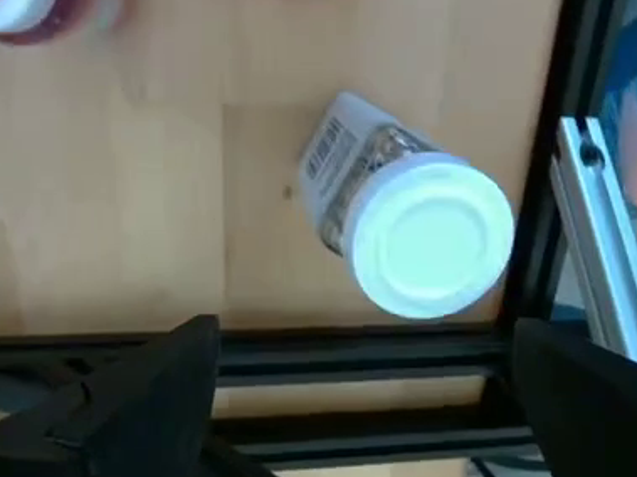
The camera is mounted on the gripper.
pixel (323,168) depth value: 203 mm.
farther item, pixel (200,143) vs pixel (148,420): Pixel (200,143).
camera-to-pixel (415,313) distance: 153 mm.
